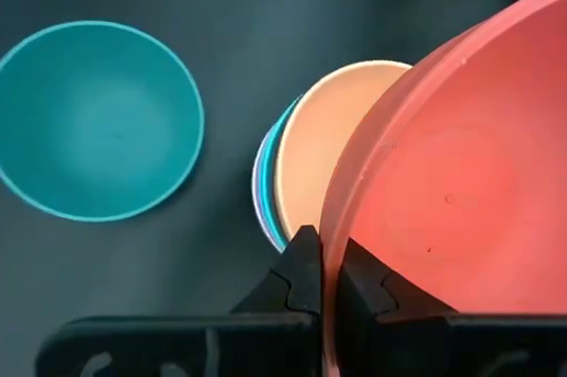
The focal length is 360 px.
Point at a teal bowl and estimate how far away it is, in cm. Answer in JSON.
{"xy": [91, 118], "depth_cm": 30.5}
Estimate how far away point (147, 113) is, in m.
0.315
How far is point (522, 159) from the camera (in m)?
0.139
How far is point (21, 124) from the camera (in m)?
0.267
